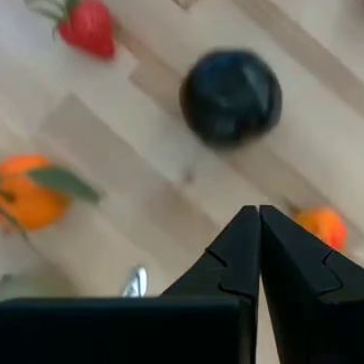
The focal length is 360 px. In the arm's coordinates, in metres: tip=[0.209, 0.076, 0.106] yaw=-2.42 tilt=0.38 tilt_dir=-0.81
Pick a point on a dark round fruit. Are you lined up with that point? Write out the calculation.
Dark round fruit: pixel (231, 97)
Where the gripper would land: (250, 196)
Offset right in the image: about -0.011 m
Offset up in the image: about 0.052 m
Image right, in the arm's axes = (cos(yaw), sin(yaw)) = (cos(-2.42), sin(-2.42)) = (-0.751, -0.661)
Image up, in the arm's axes = (-sin(yaw), cos(yaw)) = (0.661, -0.751)
Move = offset right * image right + offset up * image up = -0.011 * (-0.751, -0.661) + 0.052 * (0.661, -0.751) = (0.043, -0.032) m
Target = tip + move = (0.209, 0.076) + (0.043, -0.032) = (0.252, 0.044) m
Distance to move = sqrt(0.043^2 + (-0.032)^2) = 0.054 m
Lined up (within 0.02 m)? 0.054 >= 0.02, so no
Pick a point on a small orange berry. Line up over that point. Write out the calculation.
Small orange berry: pixel (328, 228)
Where the gripper would land: (250, 196)
Offset right in the image: about 0.044 m
Offset up in the image: about -0.018 m
Image right, in the arm's axes = (cos(yaw), sin(yaw)) = (cos(-2.42), sin(-2.42)) = (-0.751, -0.661)
Image up, in the arm's axes = (-sin(yaw), cos(yaw)) = (0.661, -0.751)
Move = offset right * image right + offset up * image up = 0.044 * (-0.751, -0.661) + (-0.018) * (0.661, -0.751) = (-0.045, -0.016) m
Target = tip + move = (0.209, 0.076) + (-0.045, -0.016) = (0.164, 0.060) m
Distance to move = sqrt((-0.045)^2 + (-0.016)^2) = 0.048 m
Lined up before the move (within 0.02 m)? 0.048 >= 0.02, so no
